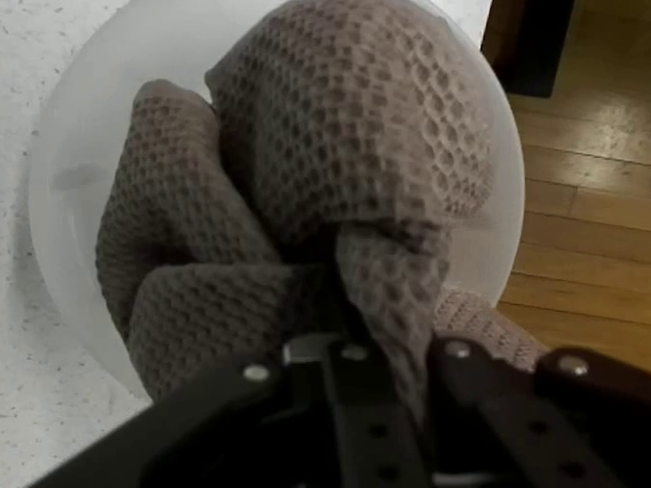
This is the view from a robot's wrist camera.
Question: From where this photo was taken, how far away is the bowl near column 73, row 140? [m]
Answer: Around 0.317 m.

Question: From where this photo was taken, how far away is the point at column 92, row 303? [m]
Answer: Around 0.334 m.

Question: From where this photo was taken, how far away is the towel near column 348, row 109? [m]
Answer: Around 0.139 m.

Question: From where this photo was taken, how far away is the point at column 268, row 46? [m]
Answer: Around 0.155 m.

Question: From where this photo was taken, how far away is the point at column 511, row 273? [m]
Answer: Around 1.299 m.

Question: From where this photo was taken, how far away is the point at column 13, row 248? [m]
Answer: Around 0.359 m.

